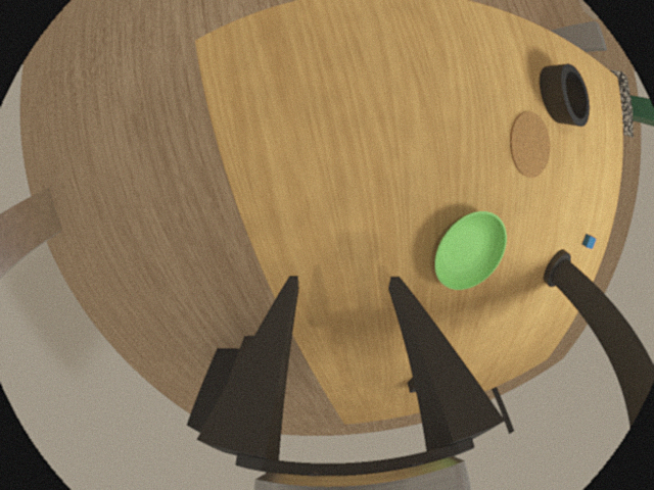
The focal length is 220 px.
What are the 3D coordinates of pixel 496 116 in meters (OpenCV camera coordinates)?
(0.222, -0.168, 0.194)

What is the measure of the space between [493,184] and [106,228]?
2.319 m

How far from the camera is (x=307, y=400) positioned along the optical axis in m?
2.233

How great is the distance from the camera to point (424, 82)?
0.187 metres

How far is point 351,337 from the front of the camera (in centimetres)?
37.3

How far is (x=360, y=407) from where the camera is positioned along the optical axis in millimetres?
548

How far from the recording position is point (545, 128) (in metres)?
0.181

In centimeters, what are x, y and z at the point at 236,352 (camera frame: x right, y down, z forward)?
(-80.6, 96.1, 169.0)

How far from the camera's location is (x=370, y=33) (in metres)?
0.162

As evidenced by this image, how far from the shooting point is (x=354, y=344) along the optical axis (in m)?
0.384

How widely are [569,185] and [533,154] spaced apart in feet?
0.481

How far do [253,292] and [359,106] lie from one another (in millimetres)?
1396

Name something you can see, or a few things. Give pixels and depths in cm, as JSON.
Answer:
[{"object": "bowl", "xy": [470, 250], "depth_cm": 28.2}, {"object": "coaster", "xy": [529, 144], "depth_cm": 19.9}]

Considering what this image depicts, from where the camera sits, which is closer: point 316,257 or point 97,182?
point 316,257

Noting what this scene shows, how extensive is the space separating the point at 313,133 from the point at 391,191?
115mm

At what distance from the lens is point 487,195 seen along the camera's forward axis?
246 millimetres

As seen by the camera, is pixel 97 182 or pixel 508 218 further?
pixel 97 182

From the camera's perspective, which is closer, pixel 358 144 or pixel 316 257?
pixel 358 144
